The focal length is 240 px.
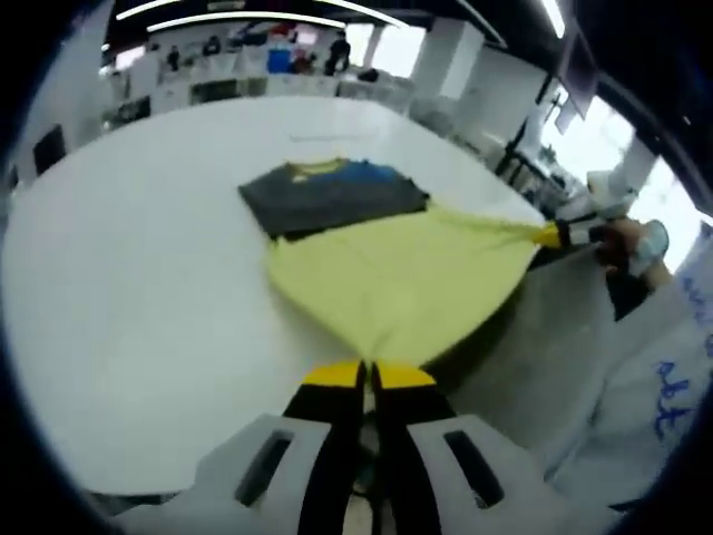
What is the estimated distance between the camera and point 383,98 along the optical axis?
2147mm

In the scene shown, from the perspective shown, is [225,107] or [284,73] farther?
[284,73]

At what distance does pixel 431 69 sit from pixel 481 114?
1363 millimetres

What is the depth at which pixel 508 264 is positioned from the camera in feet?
0.960

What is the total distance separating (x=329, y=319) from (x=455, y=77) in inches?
184.75

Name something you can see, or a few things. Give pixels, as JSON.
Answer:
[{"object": "white table", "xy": [134, 312]}]

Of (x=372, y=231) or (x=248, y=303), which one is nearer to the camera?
(x=248, y=303)

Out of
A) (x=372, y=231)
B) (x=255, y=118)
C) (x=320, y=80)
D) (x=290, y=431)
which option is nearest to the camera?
(x=290, y=431)

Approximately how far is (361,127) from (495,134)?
440.7 centimetres

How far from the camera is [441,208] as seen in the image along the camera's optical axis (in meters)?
0.426

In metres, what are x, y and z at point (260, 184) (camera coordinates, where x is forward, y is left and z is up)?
(0.363, 0.181, 0.131)

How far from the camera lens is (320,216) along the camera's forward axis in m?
0.342

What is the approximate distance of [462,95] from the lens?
12.089 feet

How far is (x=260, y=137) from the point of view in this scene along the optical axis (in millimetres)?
503

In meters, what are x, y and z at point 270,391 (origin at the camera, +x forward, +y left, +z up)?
(0.177, 0.086, -0.117)

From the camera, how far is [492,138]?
1.914 meters

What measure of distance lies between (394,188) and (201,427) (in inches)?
18.85

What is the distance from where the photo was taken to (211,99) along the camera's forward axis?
1.994m
